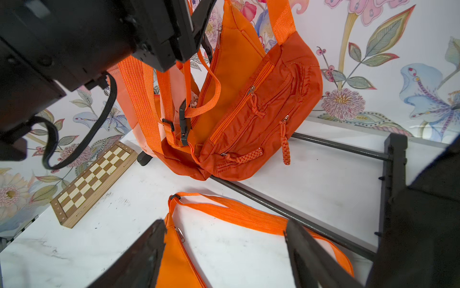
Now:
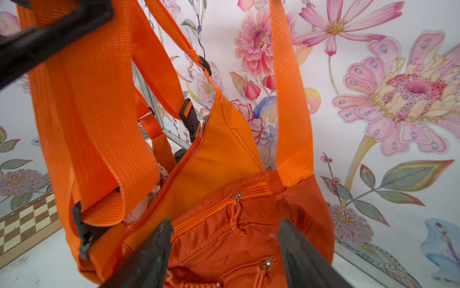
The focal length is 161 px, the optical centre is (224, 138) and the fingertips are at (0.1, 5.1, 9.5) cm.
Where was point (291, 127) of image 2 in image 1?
out of view
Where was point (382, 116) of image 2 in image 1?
out of view
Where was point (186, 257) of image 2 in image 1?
[233, 142]
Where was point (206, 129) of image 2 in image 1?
[221, 39]
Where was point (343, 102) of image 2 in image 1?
out of view
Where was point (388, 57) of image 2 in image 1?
out of view
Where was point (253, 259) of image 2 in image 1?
[276, 124]
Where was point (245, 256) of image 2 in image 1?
[270, 126]
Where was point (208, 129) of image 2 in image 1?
[223, 38]
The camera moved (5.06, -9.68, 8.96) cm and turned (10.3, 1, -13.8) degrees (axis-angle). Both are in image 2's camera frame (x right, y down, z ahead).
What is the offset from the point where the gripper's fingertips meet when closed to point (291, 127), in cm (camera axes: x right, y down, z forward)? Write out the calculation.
Same point in image 1: out of view, so can't triangulate
Estimated depth: about 12.9 cm
Right of the camera = (x - centre x) * depth / focal length = (291 - 224) * 12.9 / 161 = 5.4 cm
Down from the camera = (y - centre y) * depth / focal length = (127 - 138) * 12.9 / 161 = -0.9 cm
Offset = (right, down, depth) - fingertips = (5.4, -0.9, 12.9) - (0.1, 5.1, 9.5) = (5.3, -6.0, 3.4) cm
Between the fingers? no
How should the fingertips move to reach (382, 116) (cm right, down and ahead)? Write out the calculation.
Same point in image 1: out of view, so can't triangulate
Estimated depth: about 22.6 cm
Right of the camera: about 22.3 cm
Down from the camera: about -2.9 cm
Offset = (right, down, depth) - fingertips = (22.3, -2.9, 22.6) - (0.1, 5.1, 9.5) = (22.2, -8.0, 13.1) cm
Between the fingers? no
